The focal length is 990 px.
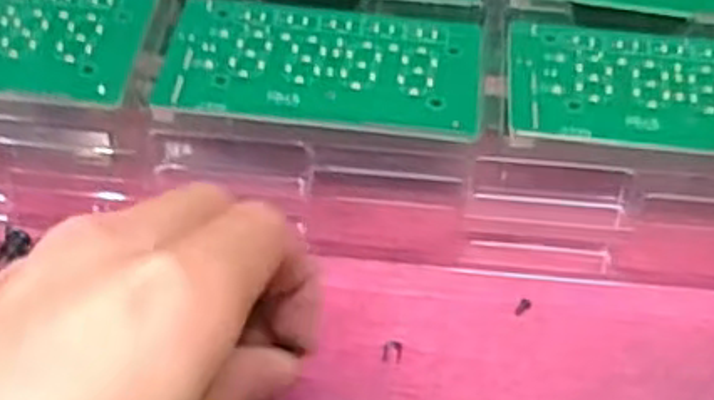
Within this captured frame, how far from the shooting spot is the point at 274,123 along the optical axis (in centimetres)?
32.0

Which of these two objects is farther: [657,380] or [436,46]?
[436,46]

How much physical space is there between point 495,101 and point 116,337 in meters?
0.179

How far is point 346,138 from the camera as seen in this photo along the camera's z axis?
31.9 cm

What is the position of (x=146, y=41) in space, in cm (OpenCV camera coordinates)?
(-7.3, -5.5, 34.3)

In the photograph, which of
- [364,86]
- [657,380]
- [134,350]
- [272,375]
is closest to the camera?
[134,350]

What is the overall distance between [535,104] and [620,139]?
3.0cm

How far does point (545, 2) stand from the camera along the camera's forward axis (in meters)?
0.359

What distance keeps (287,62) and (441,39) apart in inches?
2.18

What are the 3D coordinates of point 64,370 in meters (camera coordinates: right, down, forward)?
(-0.052, 0.031, 0.179)

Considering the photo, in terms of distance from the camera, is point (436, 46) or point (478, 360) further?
point (436, 46)

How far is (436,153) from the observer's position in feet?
1.039

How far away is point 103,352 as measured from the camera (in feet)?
0.597

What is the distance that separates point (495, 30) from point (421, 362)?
0.397ft

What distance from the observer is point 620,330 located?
0.310m

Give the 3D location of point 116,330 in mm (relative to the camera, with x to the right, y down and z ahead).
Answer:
(-44, 24, 185)

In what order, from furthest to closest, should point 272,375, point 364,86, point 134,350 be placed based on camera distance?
point 364,86, point 272,375, point 134,350

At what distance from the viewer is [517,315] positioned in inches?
12.38

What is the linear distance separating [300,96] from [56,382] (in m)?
0.168

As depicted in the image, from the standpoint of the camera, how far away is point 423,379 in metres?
0.302

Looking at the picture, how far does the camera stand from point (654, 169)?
0.317 m

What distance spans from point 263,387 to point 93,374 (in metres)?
0.067

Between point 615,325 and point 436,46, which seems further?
point 436,46
